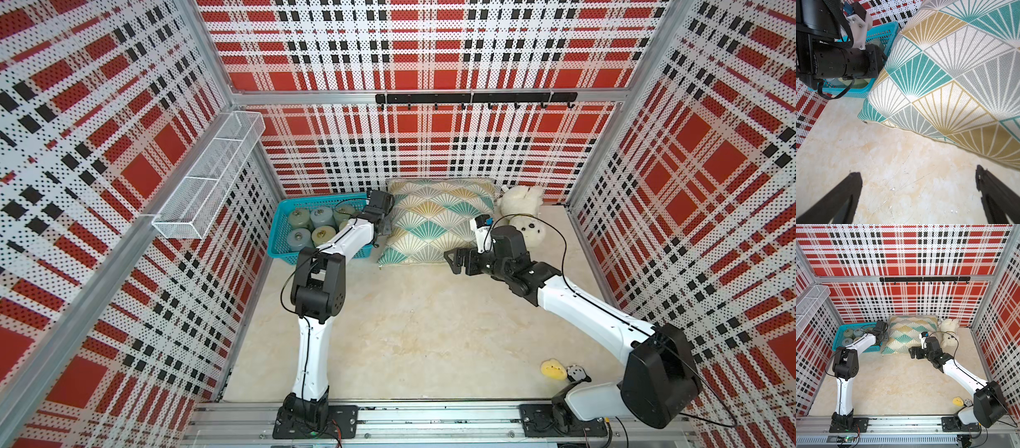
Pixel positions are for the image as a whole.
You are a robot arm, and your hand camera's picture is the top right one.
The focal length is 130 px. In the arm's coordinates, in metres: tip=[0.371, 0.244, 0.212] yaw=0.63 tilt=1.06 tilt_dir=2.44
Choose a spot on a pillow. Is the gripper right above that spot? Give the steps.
Pillow: at (989, 77)
Spot straight below the gripper: (955, 189)
Gap right in the image ≈ 0.079 m
Gap up in the image ≈ 0.107 m
Image right, in the arm's axes = (cos(yaw), sin(yaw)) = (cos(0.63), sin(0.63)) = (0.808, 0.589)
Image up, in the arm's axes = (-sin(yaw), cos(yaw)) = (-0.589, 0.808)
Move = gap right × image right + gap up × image up = 0.079 × (0.808, 0.589) + 0.107 × (-0.589, 0.808) = (0.001, 0.133) m
New position = tip + move = (0.371, 0.244) + (0.001, 0.133) = (0.372, 0.377) m
Distance to move = √(0.001² + 0.133²) = 0.133 m
Lined up (within 0.02 m)? 0.133 ≥ 0.02, so no
